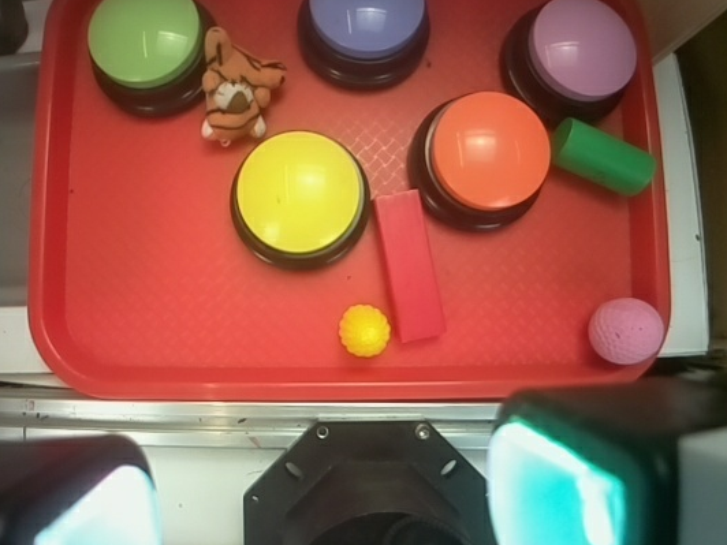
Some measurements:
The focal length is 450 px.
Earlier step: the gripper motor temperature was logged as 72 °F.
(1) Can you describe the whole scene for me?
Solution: A red tray with rounded corners holds a scattering of colourful items, including dome-topped buttons, blocks, balls and a small tiger figure. Dark gripper parts with glowing teal areas show at the bottom of the view. Metal rails and pale surfaces can be seen around the tray.
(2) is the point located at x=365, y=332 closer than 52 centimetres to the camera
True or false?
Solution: true
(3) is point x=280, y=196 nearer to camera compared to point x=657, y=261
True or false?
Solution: true
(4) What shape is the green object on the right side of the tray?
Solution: It is a cylinder.
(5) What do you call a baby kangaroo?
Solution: A baby kangaroo is called a joey.
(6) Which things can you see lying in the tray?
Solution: There are five round buttons, a tiger figure, a green cylinder, a red block, a small yellow ball and a pinkish-purple ball.
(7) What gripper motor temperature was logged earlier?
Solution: The gripper motor temperature was logged as 72 °F.
